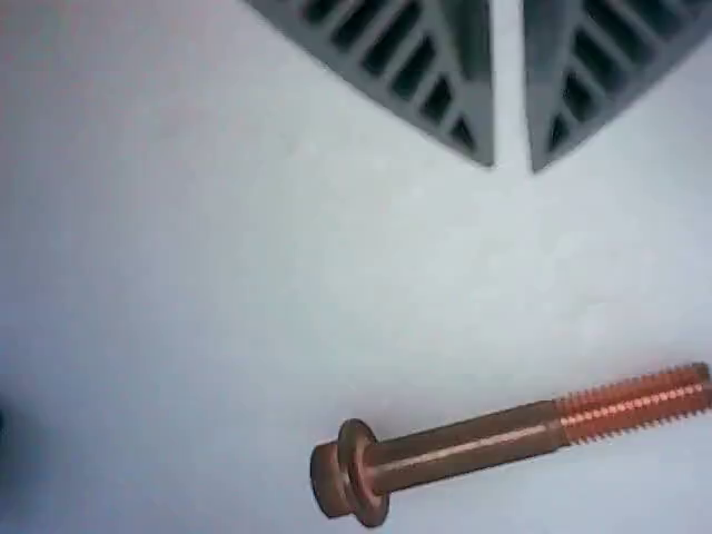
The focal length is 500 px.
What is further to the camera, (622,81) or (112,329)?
(112,329)

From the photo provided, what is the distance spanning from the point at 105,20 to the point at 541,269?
0.686 ft

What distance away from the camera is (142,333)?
166mm

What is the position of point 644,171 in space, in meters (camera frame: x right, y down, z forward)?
(0.121, -0.036, 0.204)

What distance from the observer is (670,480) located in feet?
0.59

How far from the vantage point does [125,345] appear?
0.16m

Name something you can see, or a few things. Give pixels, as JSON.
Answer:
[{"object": "bolt", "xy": [501, 439]}]

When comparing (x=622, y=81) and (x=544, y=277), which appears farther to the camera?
(x=544, y=277)

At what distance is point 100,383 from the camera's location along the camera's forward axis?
157 millimetres

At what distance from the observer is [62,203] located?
179mm

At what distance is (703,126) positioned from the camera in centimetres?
20.3

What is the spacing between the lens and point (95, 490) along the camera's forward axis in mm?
146

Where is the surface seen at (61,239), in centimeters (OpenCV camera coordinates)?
(-9.6, -0.7, 17.3)

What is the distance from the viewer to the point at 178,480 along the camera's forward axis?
0.15 meters

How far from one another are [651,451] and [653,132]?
4.81 inches

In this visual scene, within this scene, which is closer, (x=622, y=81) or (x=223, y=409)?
(x=622, y=81)

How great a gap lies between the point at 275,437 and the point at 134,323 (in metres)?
0.06
